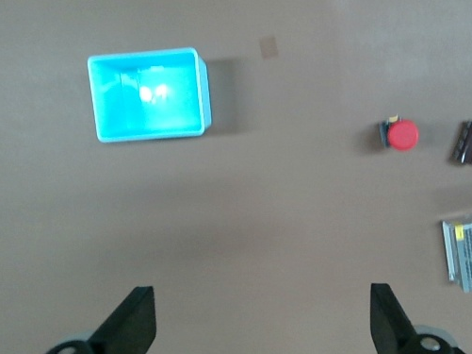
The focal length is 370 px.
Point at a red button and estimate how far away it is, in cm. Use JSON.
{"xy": [402, 134], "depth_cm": 45.7}
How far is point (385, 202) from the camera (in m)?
0.546
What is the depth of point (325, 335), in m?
0.574
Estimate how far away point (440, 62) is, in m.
0.518
